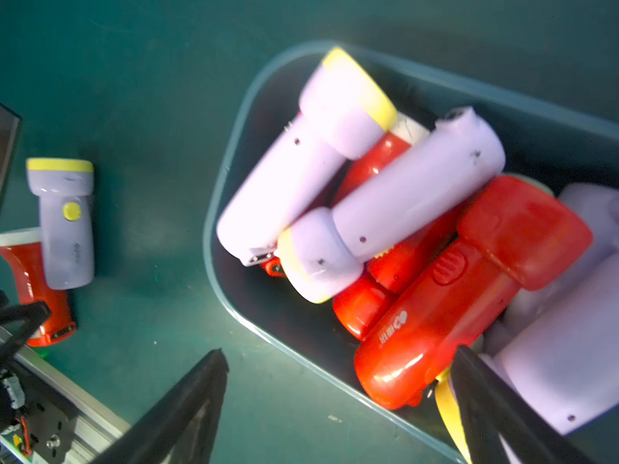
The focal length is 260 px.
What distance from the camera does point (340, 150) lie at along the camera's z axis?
13.2 cm

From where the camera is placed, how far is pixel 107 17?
27.8 cm

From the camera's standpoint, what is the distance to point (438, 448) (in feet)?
0.42

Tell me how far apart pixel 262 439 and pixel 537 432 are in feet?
0.82

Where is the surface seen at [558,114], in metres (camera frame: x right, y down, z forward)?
(0.109, -0.048, 0.105)

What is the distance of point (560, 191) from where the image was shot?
0.15 meters

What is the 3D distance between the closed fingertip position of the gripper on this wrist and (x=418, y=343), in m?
0.05

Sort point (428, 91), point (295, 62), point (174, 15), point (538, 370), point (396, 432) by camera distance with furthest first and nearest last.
point (174, 15) > point (396, 432) > point (295, 62) > point (428, 91) > point (538, 370)

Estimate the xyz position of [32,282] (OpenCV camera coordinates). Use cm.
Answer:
(-27.2, 4.6, 28.0)

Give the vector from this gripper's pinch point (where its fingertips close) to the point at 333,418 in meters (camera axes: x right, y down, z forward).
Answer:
(0.009, 0.099, 0.129)

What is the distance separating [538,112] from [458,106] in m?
0.03

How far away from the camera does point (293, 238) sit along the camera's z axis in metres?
0.14

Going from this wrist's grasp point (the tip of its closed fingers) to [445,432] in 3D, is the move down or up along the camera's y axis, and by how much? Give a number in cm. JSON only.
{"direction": "down", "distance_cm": 4.7}

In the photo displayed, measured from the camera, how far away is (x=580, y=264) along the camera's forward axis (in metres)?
0.12

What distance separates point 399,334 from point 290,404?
0.16m

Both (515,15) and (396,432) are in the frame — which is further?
(396,432)

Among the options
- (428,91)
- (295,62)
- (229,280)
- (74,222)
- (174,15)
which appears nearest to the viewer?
(428,91)

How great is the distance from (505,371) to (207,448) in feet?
0.41

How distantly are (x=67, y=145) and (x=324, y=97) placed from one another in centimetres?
33.2

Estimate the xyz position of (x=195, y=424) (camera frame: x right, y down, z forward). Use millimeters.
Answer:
(-35, 57, 87)

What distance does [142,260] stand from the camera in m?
0.28

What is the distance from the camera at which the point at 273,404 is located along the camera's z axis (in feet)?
0.79

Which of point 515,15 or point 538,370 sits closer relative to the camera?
point 538,370

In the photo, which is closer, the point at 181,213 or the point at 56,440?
the point at 181,213

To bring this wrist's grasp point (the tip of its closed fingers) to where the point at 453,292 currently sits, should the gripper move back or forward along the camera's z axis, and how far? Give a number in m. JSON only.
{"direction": "forward", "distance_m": 0.023}

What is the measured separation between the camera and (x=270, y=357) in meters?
0.24

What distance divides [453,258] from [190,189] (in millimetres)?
233
